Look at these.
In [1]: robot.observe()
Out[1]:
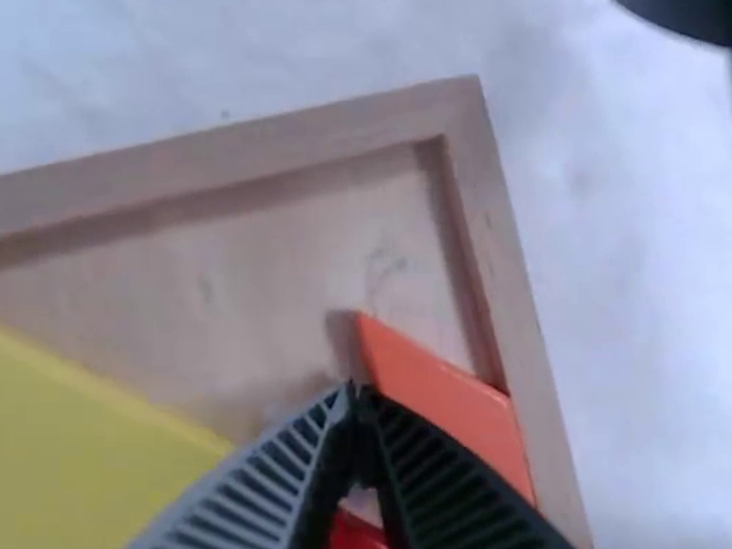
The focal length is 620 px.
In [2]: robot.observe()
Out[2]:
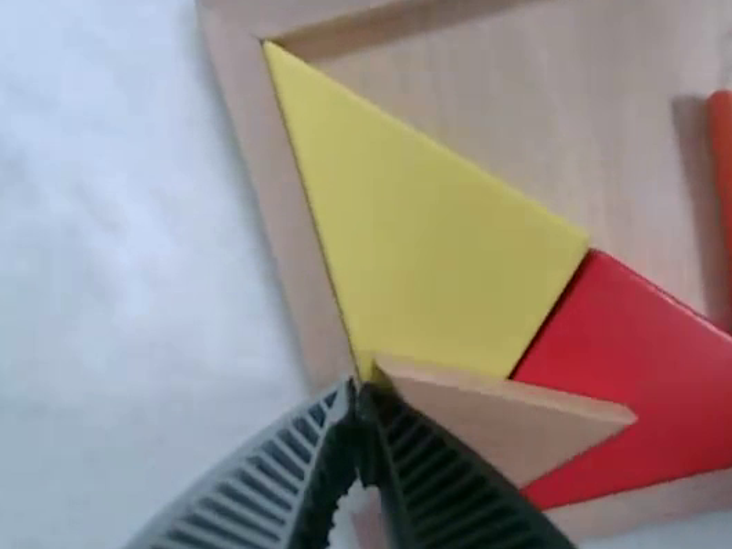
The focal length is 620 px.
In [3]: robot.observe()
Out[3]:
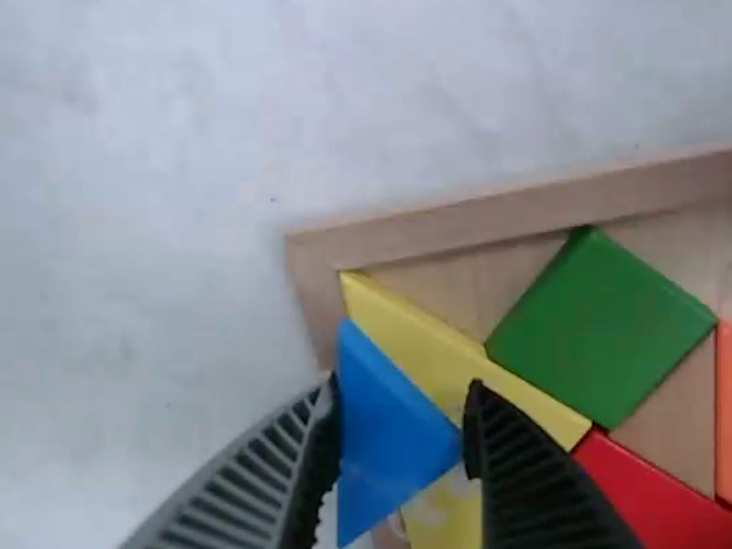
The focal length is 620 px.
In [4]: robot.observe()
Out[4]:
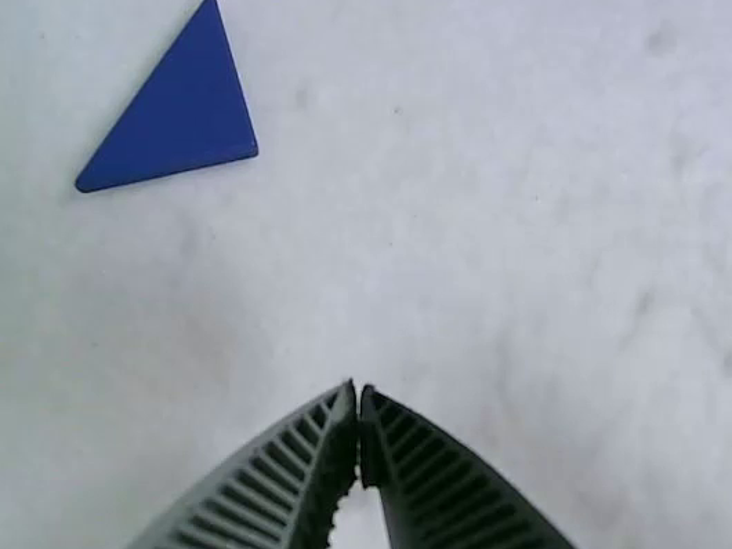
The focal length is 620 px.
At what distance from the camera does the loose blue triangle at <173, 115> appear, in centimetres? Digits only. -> 17.1
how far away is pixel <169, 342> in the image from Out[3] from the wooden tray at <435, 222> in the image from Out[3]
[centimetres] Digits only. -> 7.0
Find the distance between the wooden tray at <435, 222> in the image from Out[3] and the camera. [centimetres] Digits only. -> 12.8
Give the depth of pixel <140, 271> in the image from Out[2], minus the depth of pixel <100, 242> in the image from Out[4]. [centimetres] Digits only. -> -4.5
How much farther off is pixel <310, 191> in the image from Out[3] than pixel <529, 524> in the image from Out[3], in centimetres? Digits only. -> 4.8
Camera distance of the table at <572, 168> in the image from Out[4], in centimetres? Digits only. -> 18.7
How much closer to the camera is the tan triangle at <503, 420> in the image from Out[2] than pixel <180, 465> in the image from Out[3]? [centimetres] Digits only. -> 4.7
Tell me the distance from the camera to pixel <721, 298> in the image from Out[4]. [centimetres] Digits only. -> 18.4
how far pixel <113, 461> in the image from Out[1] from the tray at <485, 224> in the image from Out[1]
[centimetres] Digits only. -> 8.0
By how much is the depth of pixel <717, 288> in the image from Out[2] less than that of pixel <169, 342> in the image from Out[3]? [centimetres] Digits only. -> 2.9
